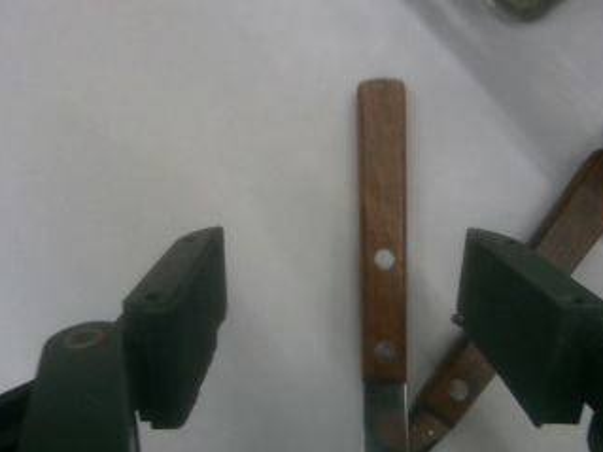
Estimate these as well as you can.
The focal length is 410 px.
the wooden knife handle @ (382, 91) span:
0.10 metres
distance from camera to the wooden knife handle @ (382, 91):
0.14 metres
